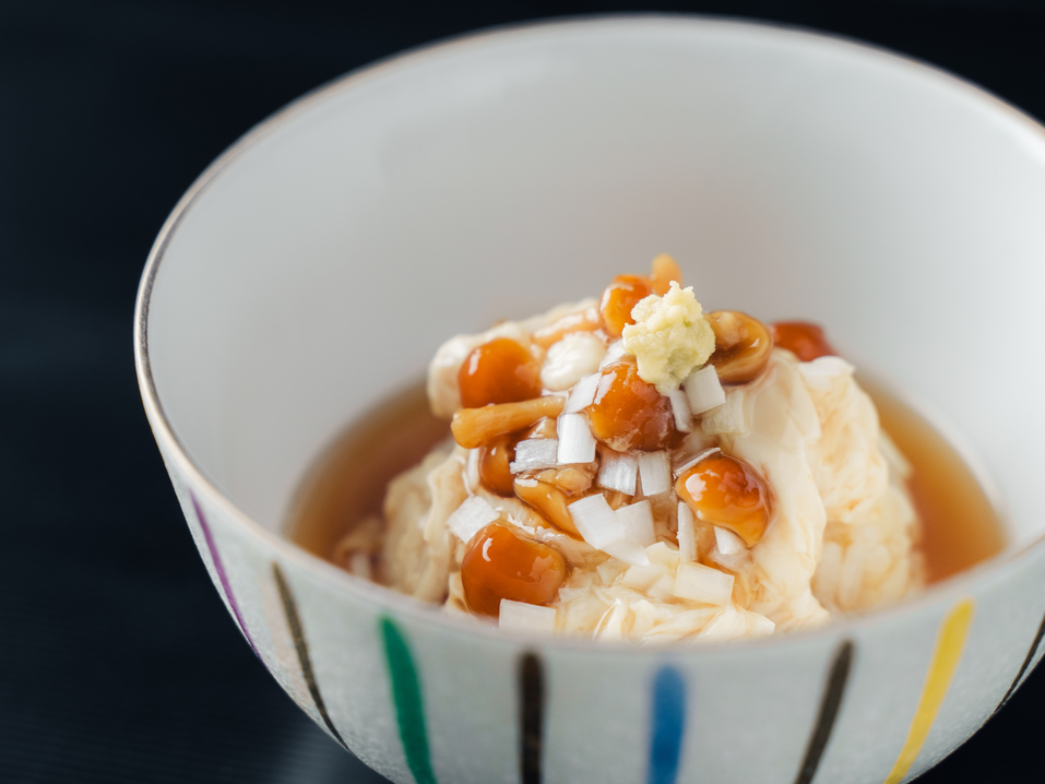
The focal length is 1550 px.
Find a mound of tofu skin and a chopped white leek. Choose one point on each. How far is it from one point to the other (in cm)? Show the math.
Mound of tofu skin: pixel (650, 478), depth ≈ 18.7 cm
Chopped white leek: pixel (702, 584), depth ≈ 18.3 cm
Gap in the image plane ≈ 1.4 cm
Depth gap = 18.7 − 18.3 = 0.4 cm
Distance = √(gap in the image plane² + depth gap²) = √(1.4² + 0.4²) = 1.5 cm
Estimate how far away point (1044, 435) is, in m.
0.209
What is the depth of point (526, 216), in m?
0.243
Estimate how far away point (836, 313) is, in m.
0.247
